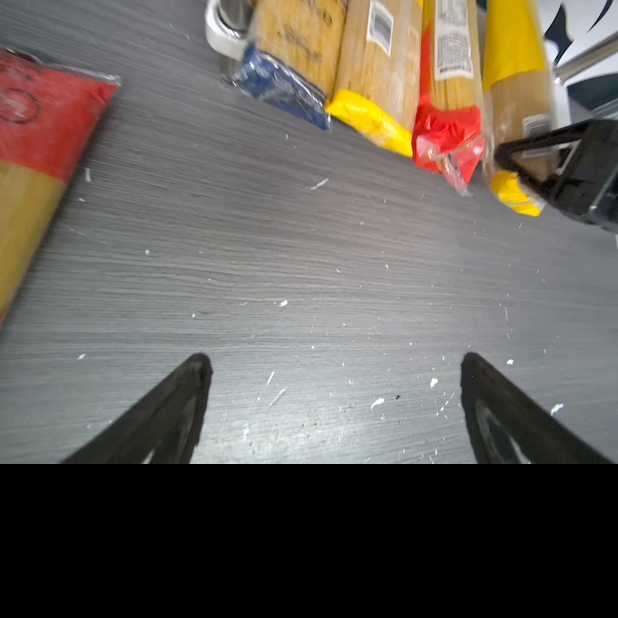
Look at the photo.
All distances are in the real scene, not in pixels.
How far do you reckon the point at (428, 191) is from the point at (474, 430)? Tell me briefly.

Roughly 28.8 centimetres.

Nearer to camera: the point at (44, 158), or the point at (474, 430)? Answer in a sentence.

It's the point at (474, 430).

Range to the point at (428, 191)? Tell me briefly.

Roughly 32.6 centimetres from the viewpoint.

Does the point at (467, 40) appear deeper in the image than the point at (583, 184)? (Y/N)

Y.

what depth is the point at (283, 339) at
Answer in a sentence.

Its depth is about 23.8 centimetres.

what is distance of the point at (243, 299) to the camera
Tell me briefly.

Somewhere near 23.1 centimetres.

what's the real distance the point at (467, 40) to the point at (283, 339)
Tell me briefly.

Just about 30.7 centimetres.

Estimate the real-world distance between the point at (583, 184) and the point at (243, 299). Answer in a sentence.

It's about 27.9 centimetres.

